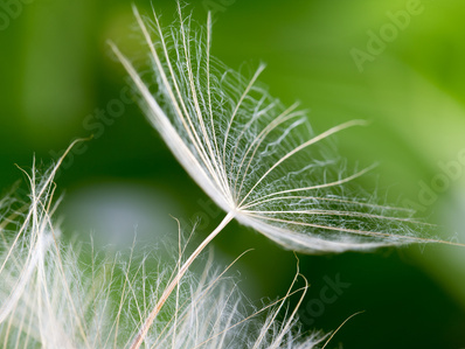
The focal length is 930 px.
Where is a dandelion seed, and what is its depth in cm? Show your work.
Location: (249, 155)
Edges: (133, 12), (344, 250)
Size in the image = √((344 − 133)² + (250 − 12)²) = 318 px
Actual size ≈ 2.3 cm
Depth = focal length × actual size ÷ size in the image = 930 × 2.3 ÷ 318 = 6.7 cm
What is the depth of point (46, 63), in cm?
9.8
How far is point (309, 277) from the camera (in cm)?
9.4
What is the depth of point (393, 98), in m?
0.088
